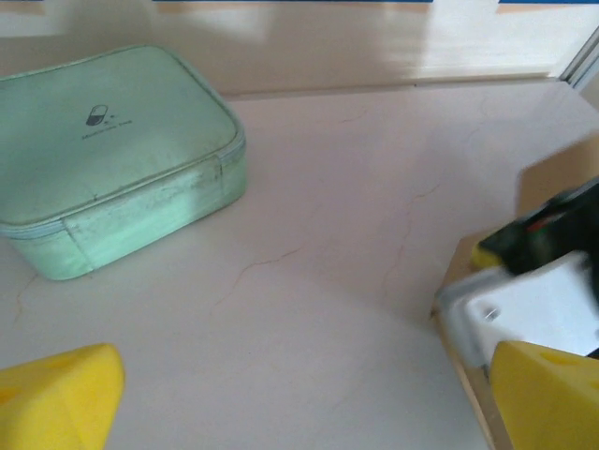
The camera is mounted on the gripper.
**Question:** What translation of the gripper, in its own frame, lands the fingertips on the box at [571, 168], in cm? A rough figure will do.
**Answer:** right 23, then down 2, then forward 24

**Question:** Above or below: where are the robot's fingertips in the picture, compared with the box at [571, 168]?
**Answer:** below

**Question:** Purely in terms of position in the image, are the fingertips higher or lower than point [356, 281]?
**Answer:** lower

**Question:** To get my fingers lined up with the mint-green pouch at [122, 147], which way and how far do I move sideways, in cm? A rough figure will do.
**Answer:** left 18

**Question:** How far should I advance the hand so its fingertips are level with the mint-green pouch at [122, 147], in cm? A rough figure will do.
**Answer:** 30

